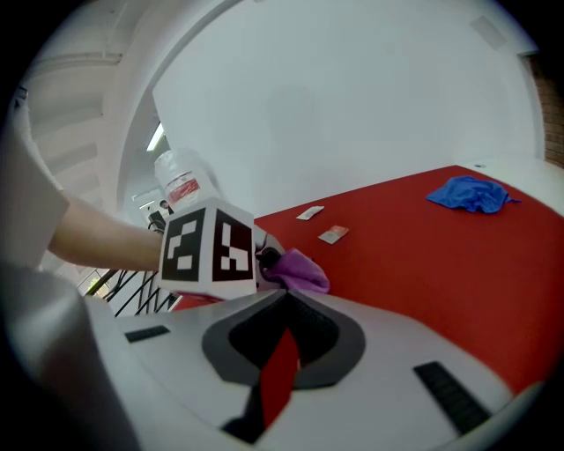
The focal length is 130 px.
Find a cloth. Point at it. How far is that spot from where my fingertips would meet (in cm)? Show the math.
Where the fingertips would meet: at (275, 286), depth ≈ 10.7 cm
Cloth: at (296, 269), depth ≈ 20.6 cm
Forward = object depth − fingertip depth = 20.6 − 10.7 = 9.9 cm
Right of the fingertips ≈ 2.7 cm
Down from the fingertips ≈ 2.1 cm
Distance = √(forward² + right² + down²) = √(9.9² + 2.7² + 2.1²) = 10.5 cm
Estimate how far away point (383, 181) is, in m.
0.52
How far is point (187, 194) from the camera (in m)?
0.56
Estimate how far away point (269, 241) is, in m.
0.20
